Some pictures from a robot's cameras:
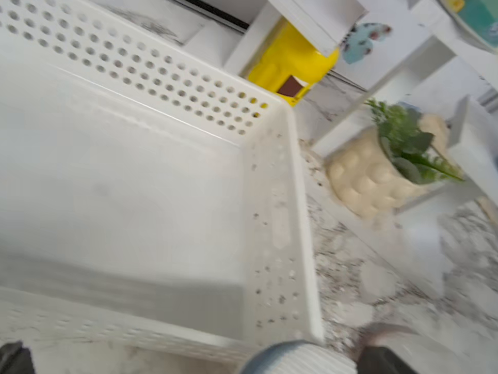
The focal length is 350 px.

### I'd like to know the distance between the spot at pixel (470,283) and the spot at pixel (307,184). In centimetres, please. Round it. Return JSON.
{"answer_cm": 31}

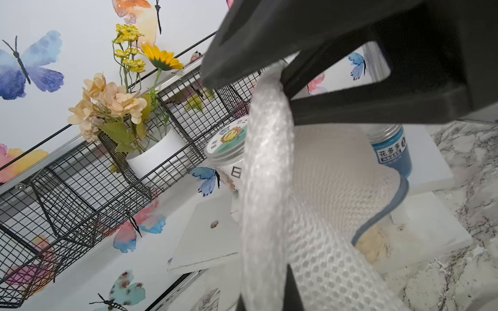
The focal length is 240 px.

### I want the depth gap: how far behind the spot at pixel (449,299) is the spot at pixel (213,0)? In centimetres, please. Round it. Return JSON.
{"answer_cm": 18}

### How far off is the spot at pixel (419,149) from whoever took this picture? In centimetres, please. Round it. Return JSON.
{"answer_cm": 34}

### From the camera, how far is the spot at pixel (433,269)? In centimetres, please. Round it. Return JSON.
{"answer_cm": 37}

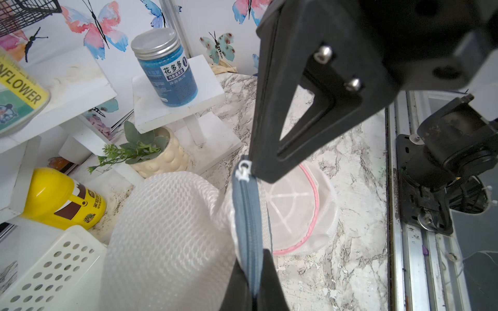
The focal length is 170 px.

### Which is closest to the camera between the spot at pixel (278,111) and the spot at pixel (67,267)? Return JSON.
{"answer": "spot at pixel (278,111)"}

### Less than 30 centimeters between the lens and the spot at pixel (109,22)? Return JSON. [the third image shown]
{"answer": false}

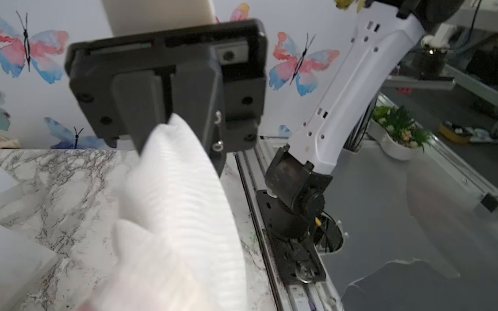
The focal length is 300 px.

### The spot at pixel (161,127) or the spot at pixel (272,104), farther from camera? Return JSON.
{"answer": "spot at pixel (272,104)"}

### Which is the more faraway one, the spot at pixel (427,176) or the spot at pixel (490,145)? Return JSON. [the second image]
{"answer": "spot at pixel (490,145)"}

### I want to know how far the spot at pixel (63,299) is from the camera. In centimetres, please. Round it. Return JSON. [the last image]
{"answer_cm": 36}

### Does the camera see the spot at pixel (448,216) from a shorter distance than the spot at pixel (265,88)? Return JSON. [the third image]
{"answer": false}

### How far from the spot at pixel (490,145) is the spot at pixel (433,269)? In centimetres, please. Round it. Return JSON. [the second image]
{"answer_cm": 29}

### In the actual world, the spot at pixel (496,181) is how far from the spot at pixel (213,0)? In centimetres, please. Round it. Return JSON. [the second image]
{"answer_cm": 65}

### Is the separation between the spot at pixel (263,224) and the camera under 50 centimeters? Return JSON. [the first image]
{"answer": true}

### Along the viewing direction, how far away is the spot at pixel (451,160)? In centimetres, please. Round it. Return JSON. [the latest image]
{"answer_cm": 83}

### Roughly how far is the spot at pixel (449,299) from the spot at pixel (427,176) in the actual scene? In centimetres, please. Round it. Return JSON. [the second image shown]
{"answer_cm": 17}

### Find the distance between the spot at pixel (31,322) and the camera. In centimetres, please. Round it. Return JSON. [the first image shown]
{"answer_cm": 23}

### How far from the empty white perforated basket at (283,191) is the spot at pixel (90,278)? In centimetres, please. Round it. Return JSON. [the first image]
{"answer_cm": 19}

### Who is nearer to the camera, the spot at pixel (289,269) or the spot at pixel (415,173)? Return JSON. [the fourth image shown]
{"answer": "spot at pixel (289,269)"}

